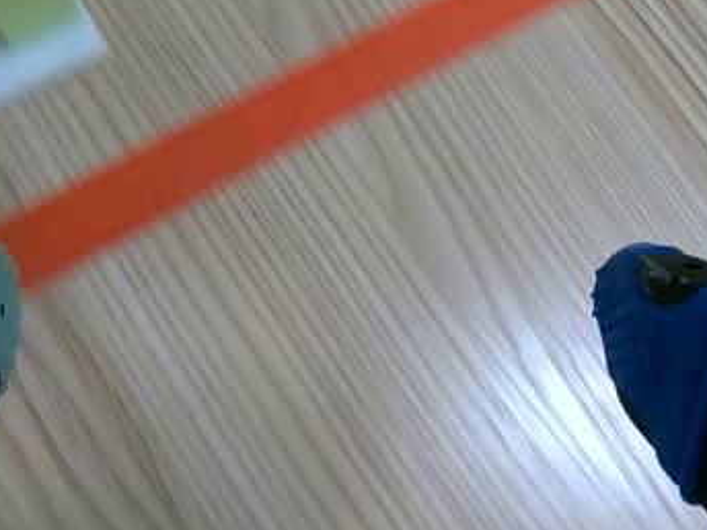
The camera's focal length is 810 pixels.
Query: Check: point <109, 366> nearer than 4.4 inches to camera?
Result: No.
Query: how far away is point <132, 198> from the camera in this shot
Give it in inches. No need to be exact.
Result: 8 inches.
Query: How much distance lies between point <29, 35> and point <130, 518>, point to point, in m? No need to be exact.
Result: 0.12 metres.
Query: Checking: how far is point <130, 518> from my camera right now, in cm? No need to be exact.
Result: 18 centimetres.
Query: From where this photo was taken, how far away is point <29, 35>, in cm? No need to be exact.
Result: 21 centimetres.
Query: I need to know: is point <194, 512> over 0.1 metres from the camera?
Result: Yes.
